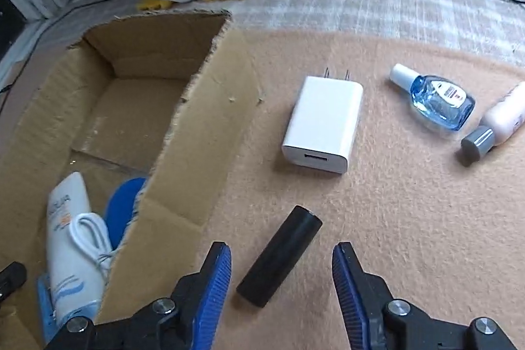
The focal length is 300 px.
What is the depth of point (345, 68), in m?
0.190
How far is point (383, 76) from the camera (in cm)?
18.2
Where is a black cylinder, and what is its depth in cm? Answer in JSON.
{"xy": [280, 263], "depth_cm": 13.5}
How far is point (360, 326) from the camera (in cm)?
7.2
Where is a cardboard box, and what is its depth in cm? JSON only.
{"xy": [202, 147], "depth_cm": 13.5}
